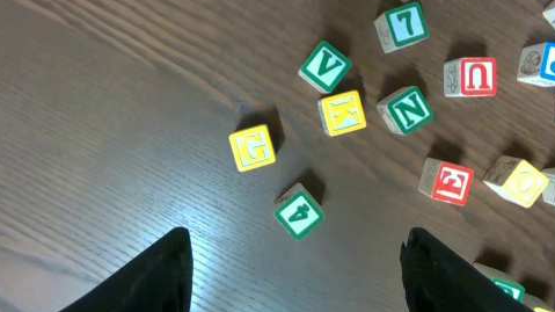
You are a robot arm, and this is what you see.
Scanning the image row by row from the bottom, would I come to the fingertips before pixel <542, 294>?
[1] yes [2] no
2
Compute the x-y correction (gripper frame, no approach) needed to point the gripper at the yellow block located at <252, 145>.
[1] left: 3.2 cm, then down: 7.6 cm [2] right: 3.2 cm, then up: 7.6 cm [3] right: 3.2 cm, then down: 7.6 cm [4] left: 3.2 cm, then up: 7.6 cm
1
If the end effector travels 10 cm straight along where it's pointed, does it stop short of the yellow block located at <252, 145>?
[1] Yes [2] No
1
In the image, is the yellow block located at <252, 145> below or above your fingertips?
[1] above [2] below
1
